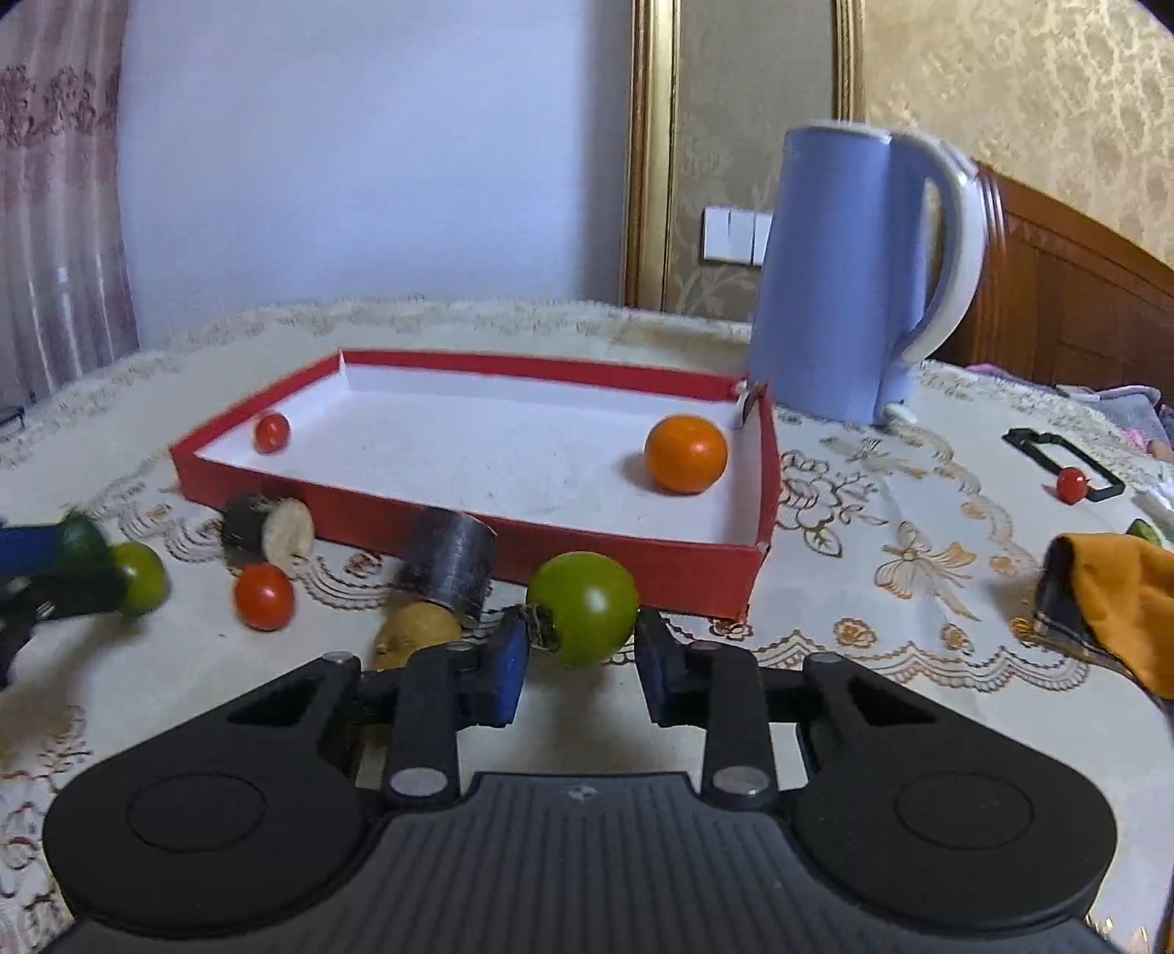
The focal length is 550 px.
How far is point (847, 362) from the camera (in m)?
0.368
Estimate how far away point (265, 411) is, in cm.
33.0
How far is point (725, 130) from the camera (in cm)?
75.7
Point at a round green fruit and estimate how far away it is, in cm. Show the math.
Pixel: (583, 608)
Endpoints: (560, 554), (615, 652)
Size in pixels = sqrt((615 - 560)^2 + (652 - 554)^2) = 112 px
Actual size ≈ 2.9 cm
Distance from the camera = focal length * actual size / size in pixels = 550 * 2.9 / 112 = 14.2 cm
